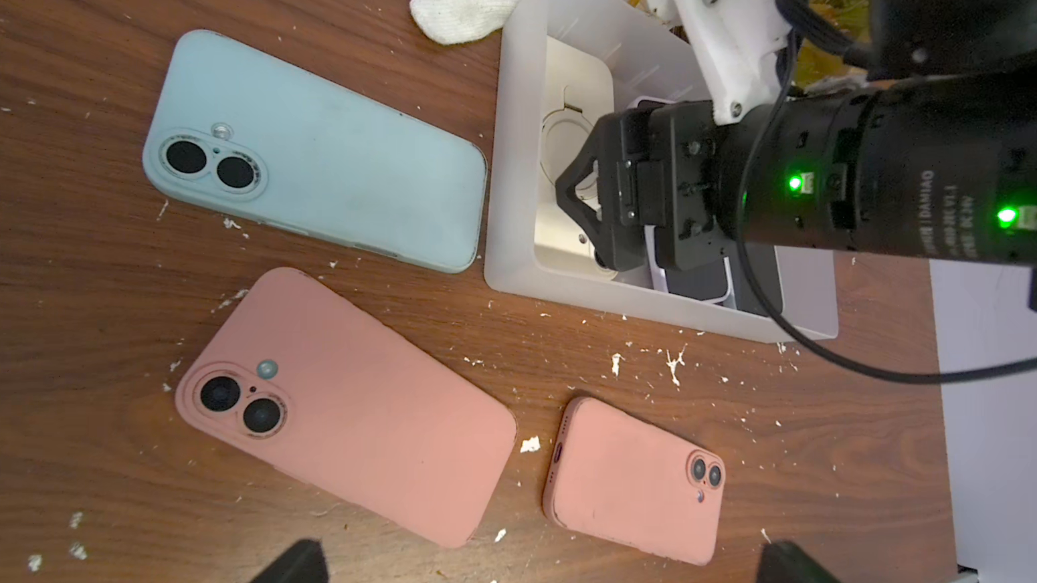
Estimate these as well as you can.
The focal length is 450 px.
length of the phone @ 306,384: 15.4 cm
